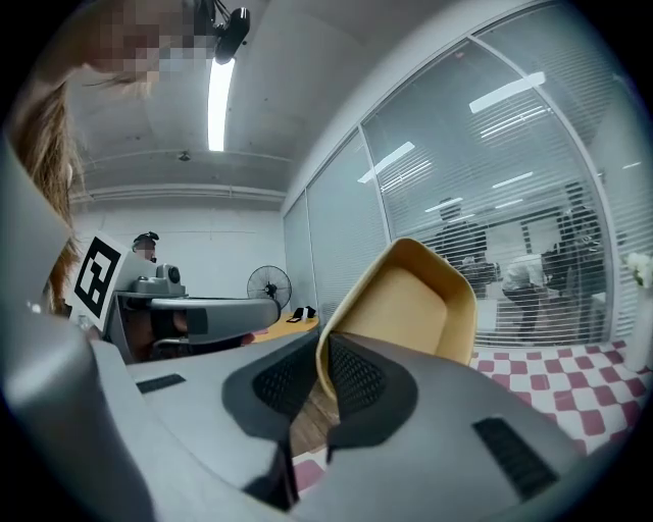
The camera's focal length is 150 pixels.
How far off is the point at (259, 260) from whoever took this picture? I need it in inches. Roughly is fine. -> 108 inches
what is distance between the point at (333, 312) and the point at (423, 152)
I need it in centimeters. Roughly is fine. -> 150 centimeters
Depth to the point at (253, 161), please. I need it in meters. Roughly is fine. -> 2.40 meters
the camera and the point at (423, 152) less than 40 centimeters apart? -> No
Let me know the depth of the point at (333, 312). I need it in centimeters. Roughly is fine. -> 151 centimeters
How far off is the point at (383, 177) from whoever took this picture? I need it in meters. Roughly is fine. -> 0.94 meters
